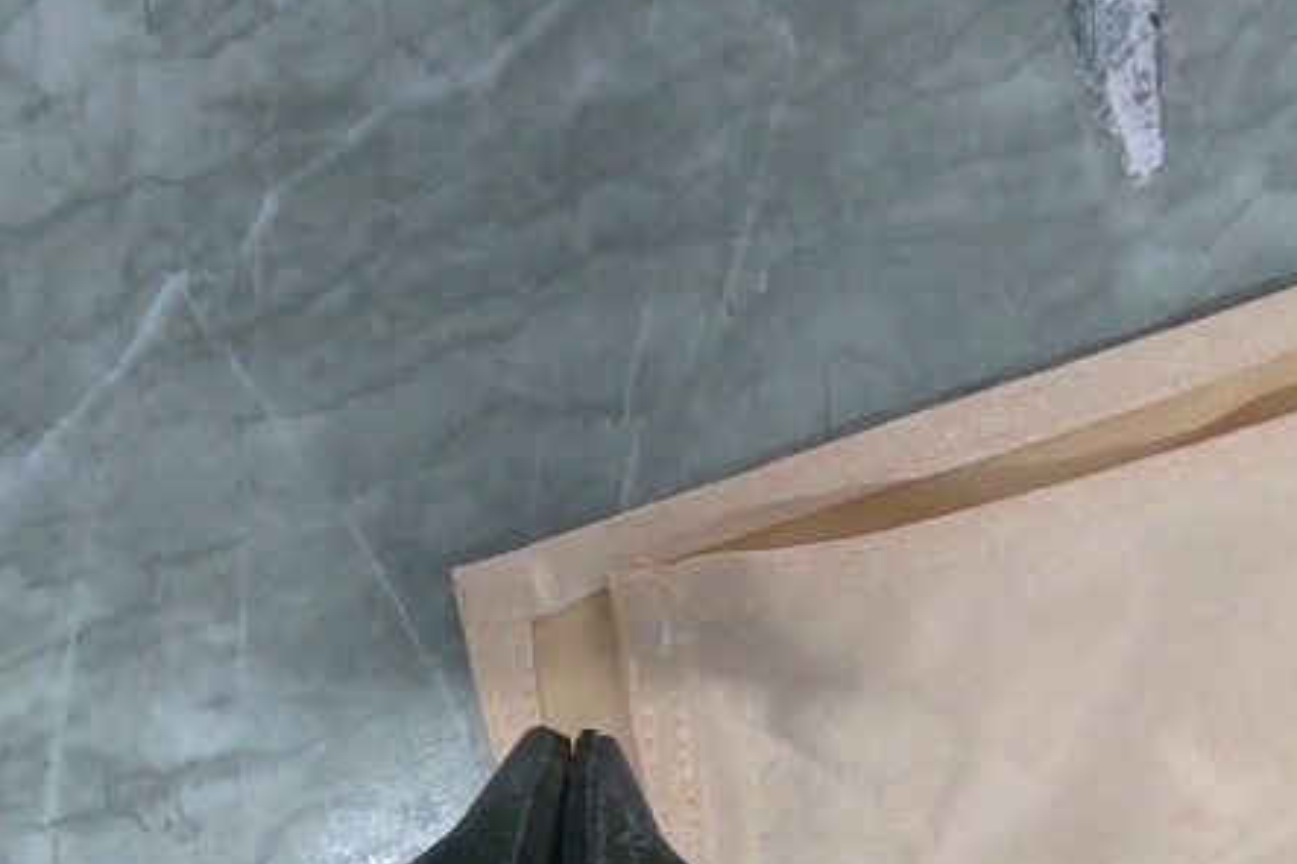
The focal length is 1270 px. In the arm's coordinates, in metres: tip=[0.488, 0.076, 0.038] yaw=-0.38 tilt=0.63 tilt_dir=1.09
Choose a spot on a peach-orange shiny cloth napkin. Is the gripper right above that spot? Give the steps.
Peach-orange shiny cloth napkin: pixel (1263, 678)
Where the gripper would land: (570, 690)
Gap right in the picture ≈ 0.099 m
Gap up in the picture ≈ 0.001 m
Picture right, in the arm's axes = (cos(yaw), sin(yaw)) = (cos(-0.38), sin(-0.38)) = (0.929, -0.371)
Picture up, in the arm's axes = (-sin(yaw), cos(yaw)) = (0.371, 0.929)
Move = gap right × picture right + gap up × picture up = 0.099 × (0.929, -0.371) + 0.001 × (0.371, 0.929) = (0.092, -0.036) m
Target = tip + move = (0.488, 0.076) + (0.092, -0.036) = (0.580, 0.040) m
Length of the move = √(0.092² + (-0.036)²) = 0.099 m
Lined up (within 0.02 m)? 0.099 ≥ 0.02, so no
